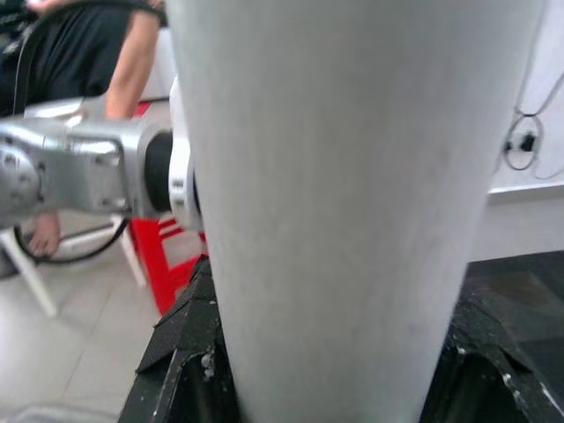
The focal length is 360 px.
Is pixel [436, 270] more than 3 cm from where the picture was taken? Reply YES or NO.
YES
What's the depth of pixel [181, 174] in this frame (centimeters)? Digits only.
19.1
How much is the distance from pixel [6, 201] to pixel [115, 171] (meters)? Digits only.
0.067
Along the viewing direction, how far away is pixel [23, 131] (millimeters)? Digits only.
200
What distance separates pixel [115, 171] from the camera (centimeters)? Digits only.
20.0
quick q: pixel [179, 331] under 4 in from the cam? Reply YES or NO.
YES
